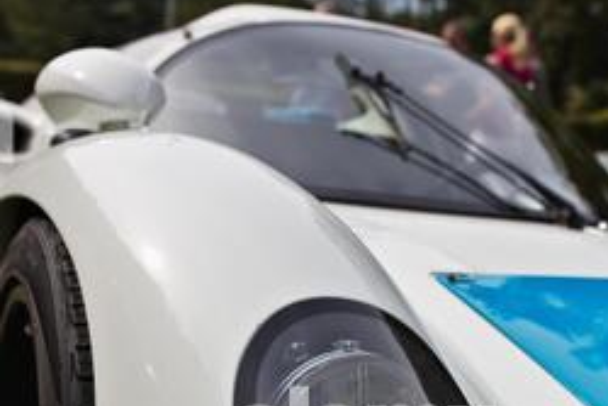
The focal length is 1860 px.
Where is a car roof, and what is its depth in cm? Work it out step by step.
Position in the image: (249, 18)
Edges: (125, 47), (436, 37)
Apparent size = √((436 − 125)² + (47 − 37)²) = 311 px
Physical size ≈ 70.7 cm
Depth = focal length × physical size ÷ apparent size = 1860 × 70.7 ÷ 311 = 422.8 cm
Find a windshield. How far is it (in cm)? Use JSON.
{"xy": [348, 132], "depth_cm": 376.8}
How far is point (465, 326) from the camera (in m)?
2.894
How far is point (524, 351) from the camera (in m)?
2.863
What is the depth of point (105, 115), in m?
3.509
